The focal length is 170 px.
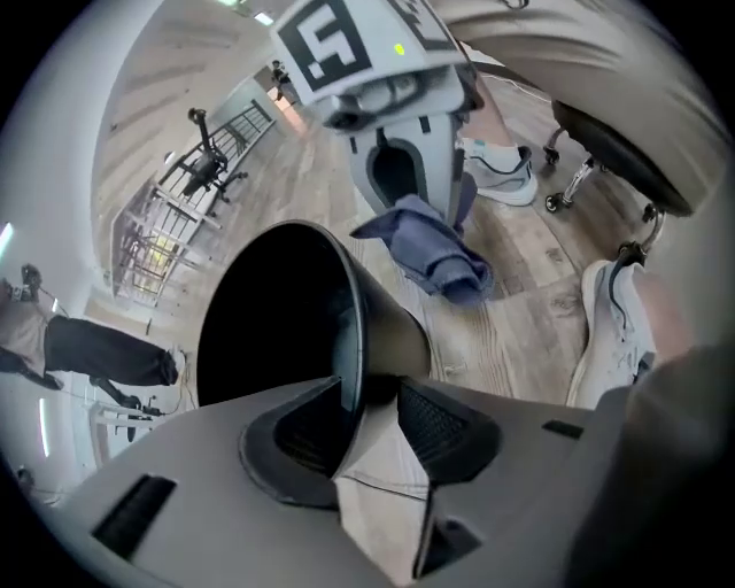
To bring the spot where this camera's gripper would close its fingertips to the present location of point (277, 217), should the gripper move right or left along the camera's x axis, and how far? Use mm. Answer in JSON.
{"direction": "left", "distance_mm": 429}

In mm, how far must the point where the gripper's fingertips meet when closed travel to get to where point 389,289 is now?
256

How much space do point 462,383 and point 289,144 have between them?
6.673 feet

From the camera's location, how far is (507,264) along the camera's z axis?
26.9cm

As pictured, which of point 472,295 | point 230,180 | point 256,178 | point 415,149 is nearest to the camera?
point 415,149

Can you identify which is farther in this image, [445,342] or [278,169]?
[278,169]

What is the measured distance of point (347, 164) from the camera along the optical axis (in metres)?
0.614

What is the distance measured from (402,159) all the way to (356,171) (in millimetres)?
42

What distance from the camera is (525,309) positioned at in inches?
9.27

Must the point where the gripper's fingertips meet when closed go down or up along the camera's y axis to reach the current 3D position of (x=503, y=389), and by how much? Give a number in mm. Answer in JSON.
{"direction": "down", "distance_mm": 99}

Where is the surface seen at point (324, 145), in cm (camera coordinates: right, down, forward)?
(-26.2, -88.3, 82.5)

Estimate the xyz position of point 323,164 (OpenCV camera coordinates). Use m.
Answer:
(-0.220, -0.626, 0.711)

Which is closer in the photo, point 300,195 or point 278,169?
point 300,195

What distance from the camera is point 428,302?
313mm

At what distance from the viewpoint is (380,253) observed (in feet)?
1.299

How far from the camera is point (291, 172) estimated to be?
863mm

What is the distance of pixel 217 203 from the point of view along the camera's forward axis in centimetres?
187.9

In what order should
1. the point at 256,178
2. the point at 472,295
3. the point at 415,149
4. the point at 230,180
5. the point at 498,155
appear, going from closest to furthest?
the point at 415,149 → the point at 472,295 → the point at 498,155 → the point at 256,178 → the point at 230,180

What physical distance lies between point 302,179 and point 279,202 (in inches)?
6.43

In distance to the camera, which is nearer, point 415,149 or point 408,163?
point 415,149

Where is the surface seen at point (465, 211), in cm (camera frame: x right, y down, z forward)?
(10.2, -8.7, 15.9)

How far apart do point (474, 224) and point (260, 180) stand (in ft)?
5.231

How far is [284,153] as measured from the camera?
3.806ft

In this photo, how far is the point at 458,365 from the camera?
0.257 metres

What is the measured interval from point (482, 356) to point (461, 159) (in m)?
0.277

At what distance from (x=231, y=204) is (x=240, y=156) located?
109.93 inches

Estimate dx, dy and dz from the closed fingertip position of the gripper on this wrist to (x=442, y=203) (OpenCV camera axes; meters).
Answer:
(0.046, -0.119, 0.002)
